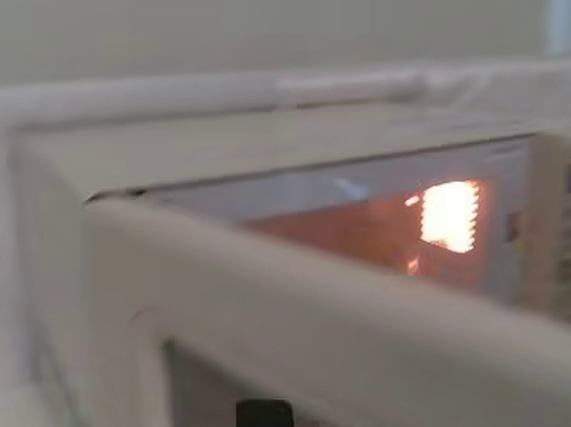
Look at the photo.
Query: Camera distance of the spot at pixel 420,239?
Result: approx. 0.423 m
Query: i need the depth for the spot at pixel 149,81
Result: approx. 0.592 m
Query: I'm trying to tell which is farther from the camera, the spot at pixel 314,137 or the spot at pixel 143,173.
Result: the spot at pixel 314,137
